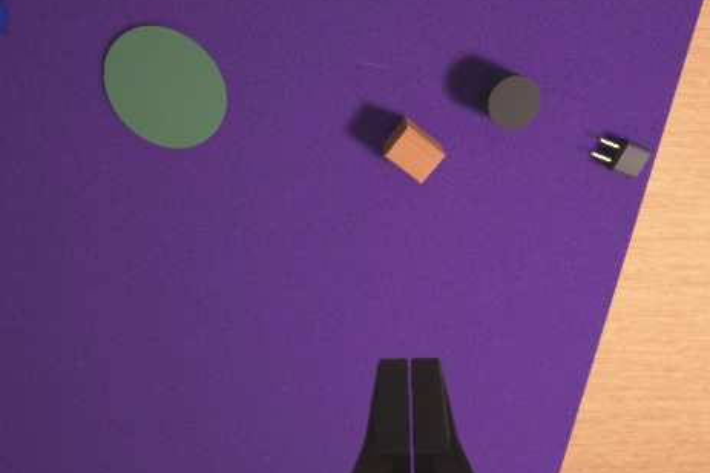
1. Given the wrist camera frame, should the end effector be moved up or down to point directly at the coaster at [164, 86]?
up
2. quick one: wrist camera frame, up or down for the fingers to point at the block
up
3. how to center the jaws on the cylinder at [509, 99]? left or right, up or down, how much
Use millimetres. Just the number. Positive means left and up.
-81, 50
